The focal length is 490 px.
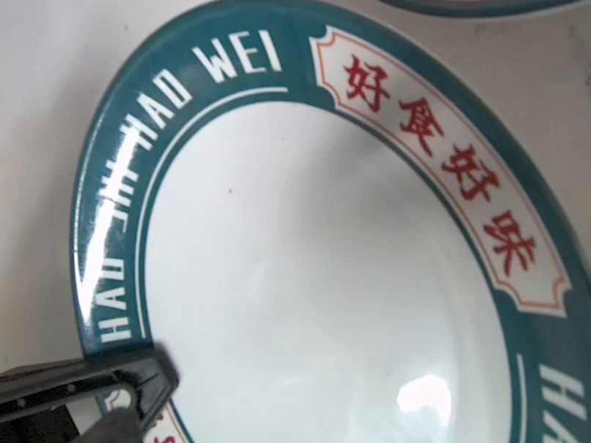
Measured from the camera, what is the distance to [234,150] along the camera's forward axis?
0.153 metres

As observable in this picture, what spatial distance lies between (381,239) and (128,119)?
0.285ft

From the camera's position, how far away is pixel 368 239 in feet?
0.444

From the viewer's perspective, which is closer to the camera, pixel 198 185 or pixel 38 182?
pixel 198 185

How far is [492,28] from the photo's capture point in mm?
119

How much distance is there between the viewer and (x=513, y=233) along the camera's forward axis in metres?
0.094

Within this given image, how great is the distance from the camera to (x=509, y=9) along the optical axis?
97 millimetres

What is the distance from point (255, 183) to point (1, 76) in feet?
1.139

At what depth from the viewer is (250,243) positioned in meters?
0.163

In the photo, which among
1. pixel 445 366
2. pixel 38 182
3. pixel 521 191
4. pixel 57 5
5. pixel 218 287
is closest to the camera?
pixel 521 191

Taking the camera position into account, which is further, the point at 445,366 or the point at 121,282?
the point at 121,282

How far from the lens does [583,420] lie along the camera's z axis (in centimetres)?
9.2

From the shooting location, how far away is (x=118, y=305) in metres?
0.194

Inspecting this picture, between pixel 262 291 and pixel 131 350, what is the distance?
62 mm

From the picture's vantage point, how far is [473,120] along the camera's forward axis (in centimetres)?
8.9

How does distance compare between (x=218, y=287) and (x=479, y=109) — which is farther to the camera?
(x=218, y=287)

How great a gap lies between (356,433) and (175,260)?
0.079 metres

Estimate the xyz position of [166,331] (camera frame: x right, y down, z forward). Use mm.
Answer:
(-43, 35, 192)

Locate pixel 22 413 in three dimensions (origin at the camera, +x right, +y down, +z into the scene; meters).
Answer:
(-0.088, 0.058, 0.193)

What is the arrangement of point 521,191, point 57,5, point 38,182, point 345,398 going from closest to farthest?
1. point 521,191
2. point 345,398
3. point 57,5
4. point 38,182

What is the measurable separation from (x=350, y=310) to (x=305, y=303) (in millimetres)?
16

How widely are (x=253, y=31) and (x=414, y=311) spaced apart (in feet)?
0.263

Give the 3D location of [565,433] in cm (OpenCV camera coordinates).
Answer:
(5.5, 4.0, 9.8)
